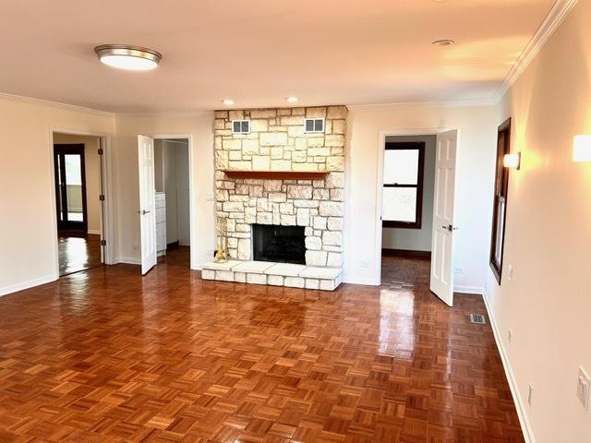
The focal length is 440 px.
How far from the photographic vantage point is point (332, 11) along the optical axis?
7.43 feet

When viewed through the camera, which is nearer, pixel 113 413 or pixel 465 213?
pixel 113 413

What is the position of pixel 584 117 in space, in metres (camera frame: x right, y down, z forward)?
(1.14, -0.41, 1.72)

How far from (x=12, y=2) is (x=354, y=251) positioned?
441 cm

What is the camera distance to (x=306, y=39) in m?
2.74

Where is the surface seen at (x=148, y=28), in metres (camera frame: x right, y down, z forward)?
(-0.86, -1.13, 2.56)

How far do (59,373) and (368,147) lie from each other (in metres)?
4.08

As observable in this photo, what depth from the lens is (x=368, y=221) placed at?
5.63 metres

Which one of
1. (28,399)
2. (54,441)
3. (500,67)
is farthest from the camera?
(500,67)

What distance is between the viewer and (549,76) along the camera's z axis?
2.41 m

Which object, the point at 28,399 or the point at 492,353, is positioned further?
the point at 492,353

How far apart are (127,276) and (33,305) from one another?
1.45 m

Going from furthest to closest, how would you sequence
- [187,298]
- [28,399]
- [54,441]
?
[187,298] > [28,399] > [54,441]

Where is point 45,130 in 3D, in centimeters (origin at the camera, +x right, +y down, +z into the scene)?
(-311, -113, 543)

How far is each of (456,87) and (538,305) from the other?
2703 millimetres

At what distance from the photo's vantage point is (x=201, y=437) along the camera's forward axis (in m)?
2.40

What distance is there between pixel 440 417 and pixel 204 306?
9.16ft

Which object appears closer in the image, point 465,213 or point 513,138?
point 513,138

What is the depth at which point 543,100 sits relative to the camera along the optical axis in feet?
8.32

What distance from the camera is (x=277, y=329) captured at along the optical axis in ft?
13.2

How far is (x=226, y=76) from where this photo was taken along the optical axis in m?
3.83

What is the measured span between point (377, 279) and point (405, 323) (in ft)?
4.78

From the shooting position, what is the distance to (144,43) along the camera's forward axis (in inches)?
113
